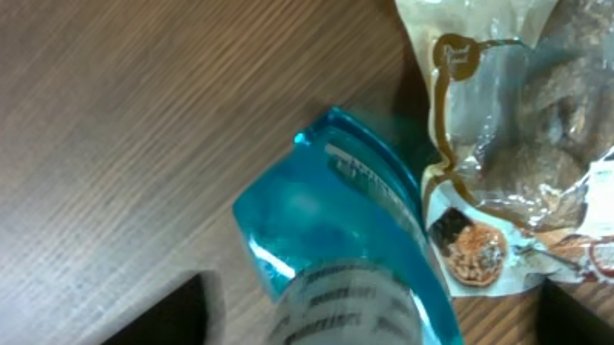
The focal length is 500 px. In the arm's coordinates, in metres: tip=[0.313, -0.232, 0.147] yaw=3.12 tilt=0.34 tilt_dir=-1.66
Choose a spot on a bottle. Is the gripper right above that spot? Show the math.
Bottle: at (326, 213)
Going straight down, the gripper lands at: (369, 296)
Error right in the picture: about -0.010 m
Error up in the picture: about 0.008 m
Picture right, in the arm's axes = (cos(yaw), sin(yaw)) = (cos(3.12), sin(3.12)) = (-1.000, 0.022)
Picture up, in the arm's axes = (-sin(yaw), cos(yaw)) = (-0.022, -1.000)
Move = error right * picture right + error up * picture up = -0.010 * (-1.000, 0.022) + 0.008 * (-0.022, -1.000) = (0.010, -0.008) m
Goal = tip + move = (0.313, -0.232) + (0.010, -0.008) = (0.323, -0.240) m
Distance to move = sqrt(0.010^2 + (-0.008)^2) = 0.013 m
Lined up (within 0.02 m)? 0.013 < 0.02, so yes
